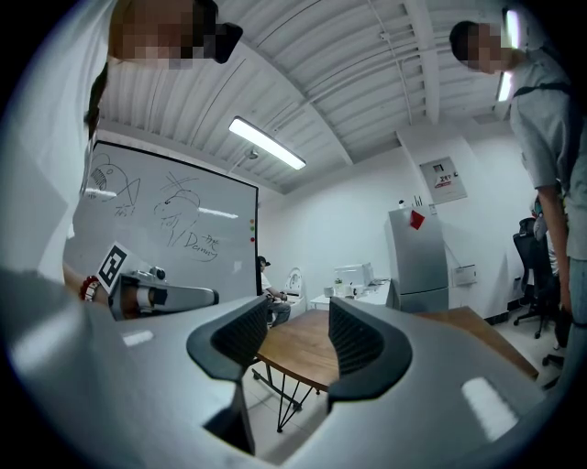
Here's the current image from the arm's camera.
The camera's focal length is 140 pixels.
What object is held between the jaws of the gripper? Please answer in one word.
Nothing
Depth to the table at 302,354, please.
1.4 feet.
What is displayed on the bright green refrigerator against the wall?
The refrigerator is grey rather than bright green, and a red item is displayed on it.
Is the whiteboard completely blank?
No, the whiteboard has drawings and handwriting on it.
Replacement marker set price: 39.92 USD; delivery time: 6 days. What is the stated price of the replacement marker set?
The stated price of the replacement marker set is 39.92 USD.
